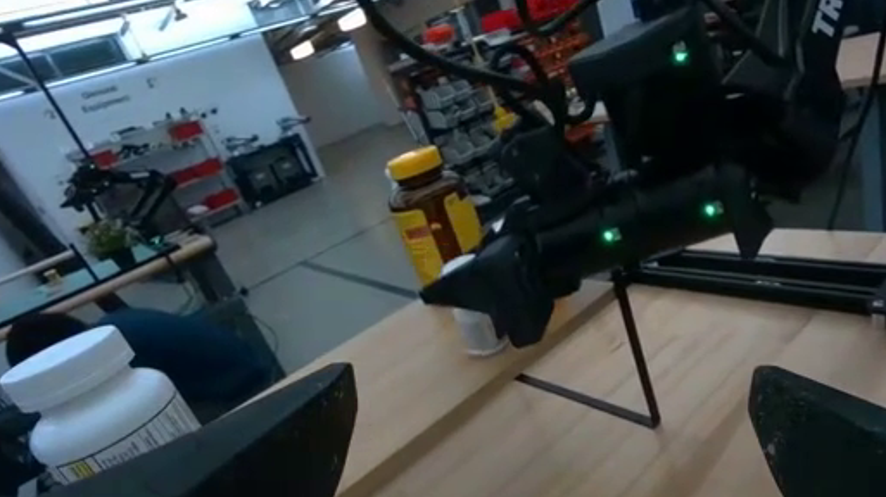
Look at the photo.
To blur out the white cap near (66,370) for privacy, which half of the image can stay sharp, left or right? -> right
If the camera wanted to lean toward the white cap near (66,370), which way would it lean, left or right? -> left
